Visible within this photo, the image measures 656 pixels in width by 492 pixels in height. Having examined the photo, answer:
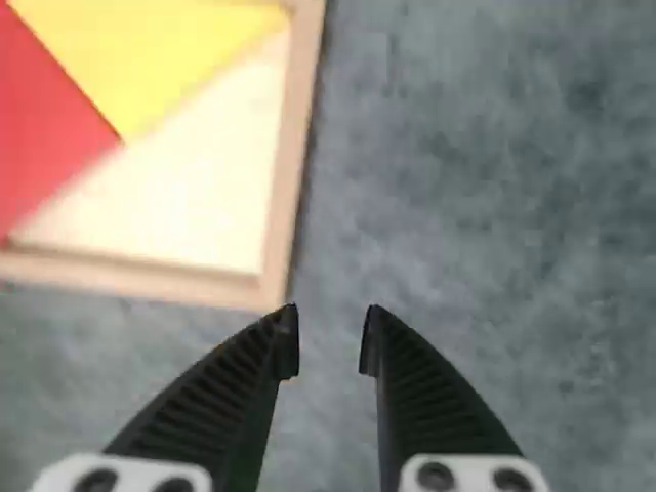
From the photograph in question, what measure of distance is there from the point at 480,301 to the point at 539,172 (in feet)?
0.17

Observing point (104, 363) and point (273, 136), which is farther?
point (104, 363)

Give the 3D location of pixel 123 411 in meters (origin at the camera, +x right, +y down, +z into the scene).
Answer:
(-0.088, 0.068, 0.191)

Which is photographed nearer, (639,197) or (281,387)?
(639,197)

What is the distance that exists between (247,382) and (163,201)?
0.316 feet

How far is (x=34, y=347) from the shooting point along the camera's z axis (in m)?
0.19

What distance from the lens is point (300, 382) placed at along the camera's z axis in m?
0.19

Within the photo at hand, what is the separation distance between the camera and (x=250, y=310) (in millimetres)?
171

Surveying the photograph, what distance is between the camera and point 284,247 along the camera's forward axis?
6.52 inches

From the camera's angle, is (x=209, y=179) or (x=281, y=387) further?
(x=281, y=387)

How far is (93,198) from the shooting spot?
0.552 ft

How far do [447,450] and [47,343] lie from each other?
0.561 feet

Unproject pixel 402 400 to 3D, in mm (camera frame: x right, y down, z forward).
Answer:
(13, 30, 92)

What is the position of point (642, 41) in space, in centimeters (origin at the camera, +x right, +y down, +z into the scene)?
(10.0, -6.8, 15.2)

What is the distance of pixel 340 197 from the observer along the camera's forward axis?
6.64 inches

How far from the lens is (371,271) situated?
0.576ft

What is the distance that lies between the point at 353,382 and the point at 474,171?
0.10 m

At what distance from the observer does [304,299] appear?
0.18 metres

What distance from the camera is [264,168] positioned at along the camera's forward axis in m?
0.17

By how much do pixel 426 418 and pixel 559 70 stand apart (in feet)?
0.42

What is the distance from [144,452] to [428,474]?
4.7 centimetres
